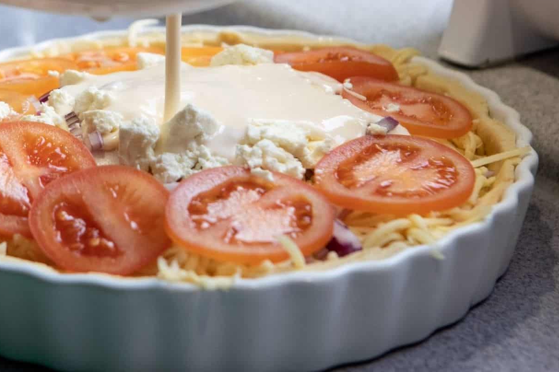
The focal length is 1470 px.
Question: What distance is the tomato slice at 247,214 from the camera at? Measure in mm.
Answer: 567 mm

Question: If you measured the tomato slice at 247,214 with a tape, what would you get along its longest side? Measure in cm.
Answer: 6.5 cm

